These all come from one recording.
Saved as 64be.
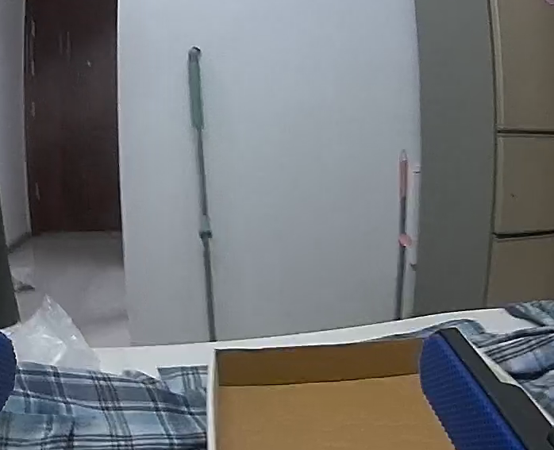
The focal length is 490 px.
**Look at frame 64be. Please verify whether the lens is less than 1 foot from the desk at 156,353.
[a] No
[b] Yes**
a

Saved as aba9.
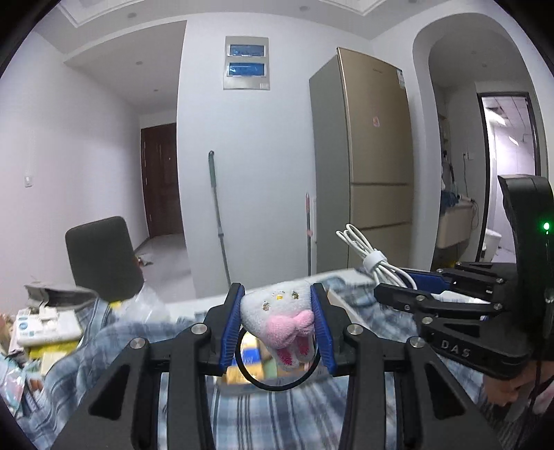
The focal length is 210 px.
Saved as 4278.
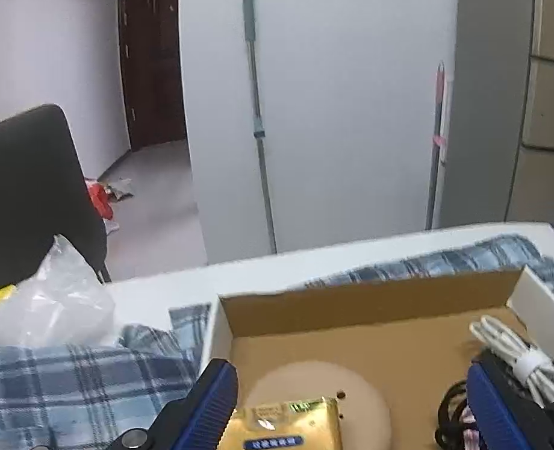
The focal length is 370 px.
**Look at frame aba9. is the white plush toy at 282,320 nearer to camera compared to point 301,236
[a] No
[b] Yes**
b

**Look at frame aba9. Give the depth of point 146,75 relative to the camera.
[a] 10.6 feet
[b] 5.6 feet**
b

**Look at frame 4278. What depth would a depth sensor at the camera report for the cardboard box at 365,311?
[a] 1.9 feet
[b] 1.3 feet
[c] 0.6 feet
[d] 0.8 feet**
d

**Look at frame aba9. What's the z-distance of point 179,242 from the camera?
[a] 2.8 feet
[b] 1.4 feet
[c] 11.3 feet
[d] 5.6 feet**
c

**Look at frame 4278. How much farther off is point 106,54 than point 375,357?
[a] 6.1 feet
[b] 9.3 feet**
b

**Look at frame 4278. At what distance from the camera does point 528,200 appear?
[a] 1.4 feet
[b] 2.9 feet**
b

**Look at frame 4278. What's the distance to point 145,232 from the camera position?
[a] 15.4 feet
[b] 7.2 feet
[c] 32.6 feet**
b

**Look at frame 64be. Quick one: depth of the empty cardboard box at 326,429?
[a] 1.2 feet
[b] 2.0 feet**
a

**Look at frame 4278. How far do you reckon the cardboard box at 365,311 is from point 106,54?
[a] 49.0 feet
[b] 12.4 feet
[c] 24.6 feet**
b

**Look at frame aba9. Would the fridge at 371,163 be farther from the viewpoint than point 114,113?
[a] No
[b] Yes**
a

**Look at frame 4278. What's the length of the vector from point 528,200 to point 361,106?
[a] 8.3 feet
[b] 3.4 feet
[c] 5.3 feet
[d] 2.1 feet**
d

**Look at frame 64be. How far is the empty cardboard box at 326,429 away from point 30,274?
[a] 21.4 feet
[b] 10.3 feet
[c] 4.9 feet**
b

